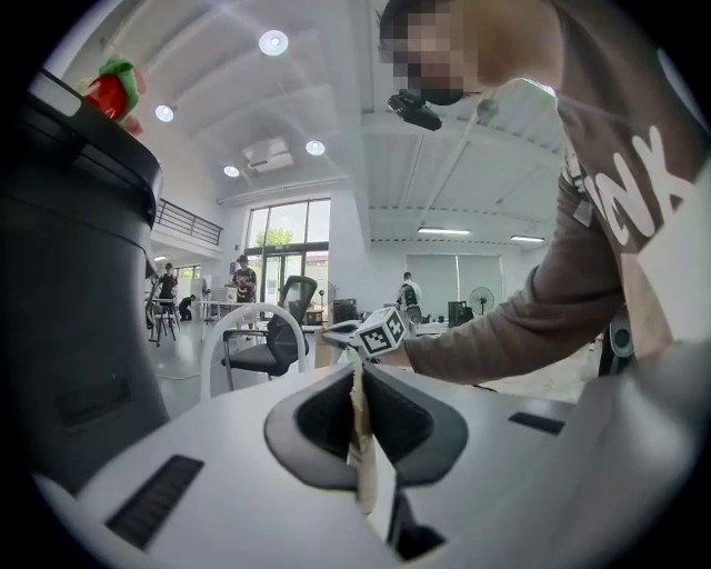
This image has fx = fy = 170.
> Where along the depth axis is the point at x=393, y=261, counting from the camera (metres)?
From the viewpoint of this photo, the point at x=393, y=261 is 5.02 meters away.
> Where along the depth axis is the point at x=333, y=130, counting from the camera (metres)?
From the viewpoint of this photo, the point at x=333, y=130 is 3.37 meters away.
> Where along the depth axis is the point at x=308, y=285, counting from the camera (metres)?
From the viewpoint of this photo, the point at x=308, y=285 is 1.19 meters away.
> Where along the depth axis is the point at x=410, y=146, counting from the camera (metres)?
From the viewpoint of this photo, the point at x=410, y=146 is 1.62 meters away.
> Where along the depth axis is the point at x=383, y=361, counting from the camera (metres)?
From the viewpoint of this photo, the point at x=383, y=361 is 0.35 meters away.
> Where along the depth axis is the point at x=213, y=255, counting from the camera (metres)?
From the viewpoint of this photo, the point at x=213, y=255 is 5.09 meters away.
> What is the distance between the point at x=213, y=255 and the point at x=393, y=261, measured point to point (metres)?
From the point at x=213, y=255 to the point at x=393, y=261 it is 6.45 meters.
